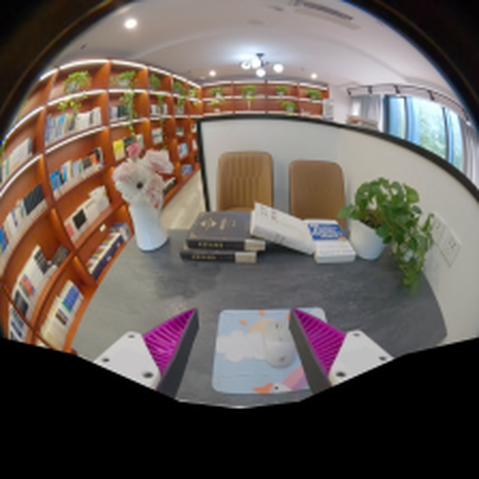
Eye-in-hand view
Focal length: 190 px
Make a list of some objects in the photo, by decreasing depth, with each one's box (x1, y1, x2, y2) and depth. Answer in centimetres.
green potted plant: [280, 101, 297, 113]; 357.1 cm
green potted plant: [210, 86, 225, 98]; 350.2 cm
green potted plant: [242, 86, 257, 109]; 350.0 cm
green potted plant: [306, 90, 321, 101]; 326.7 cm
brown leather chair: [216, 152, 274, 212]; 135.5 cm
brown leather chair: [289, 160, 346, 229]; 108.5 cm
white flower vase: [128, 205, 169, 250]; 59.2 cm
black hardcover book: [186, 212, 265, 252]; 59.2 cm
white book: [304, 220, 355, 263]; 56.9 cm
black hardcover book: [180, 246, 257, 263]; 56.5 cm
white book: [250, 203, 314, 254]; 55.2 cm
white flower vase: [349, 220, 385, 261]; 50.5 cm
pink artificial flower: [126, 143, 141, 158]; 40.6 cm
white computer mouse: [263, 321, 295, 368]; 31.8 cm
light blue mouse pad: [212, 308, 327, 393]; 31.0 cm

